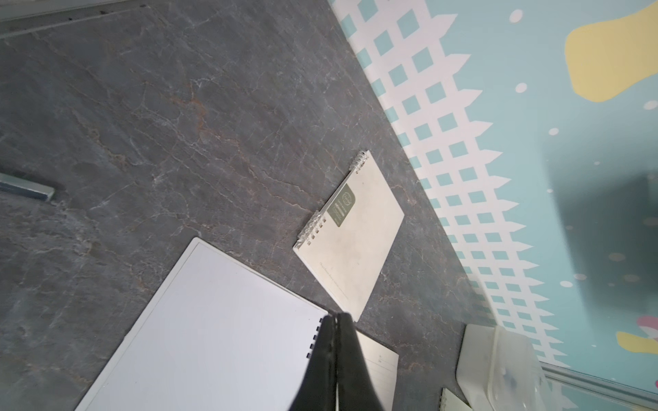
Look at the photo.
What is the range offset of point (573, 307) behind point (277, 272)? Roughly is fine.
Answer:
0.32m farther.
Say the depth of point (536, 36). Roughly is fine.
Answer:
Roughly 0.31m.
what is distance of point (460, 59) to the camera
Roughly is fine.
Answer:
0.38m from the camera.
